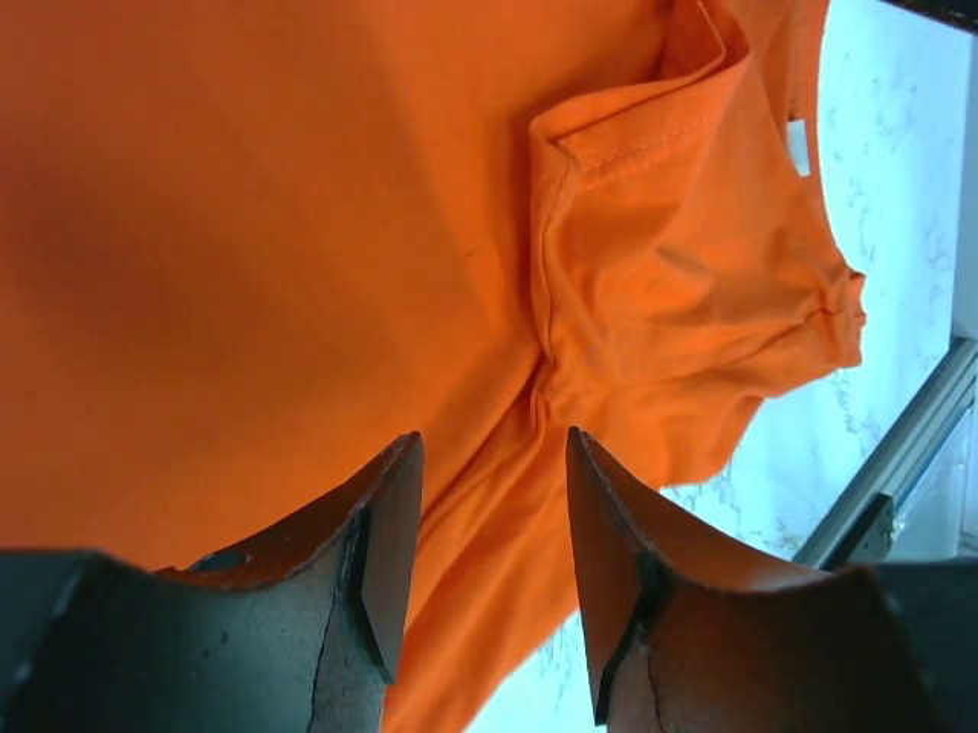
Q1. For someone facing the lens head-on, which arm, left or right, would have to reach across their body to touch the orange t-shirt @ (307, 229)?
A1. Left

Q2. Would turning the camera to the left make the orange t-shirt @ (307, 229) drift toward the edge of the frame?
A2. No

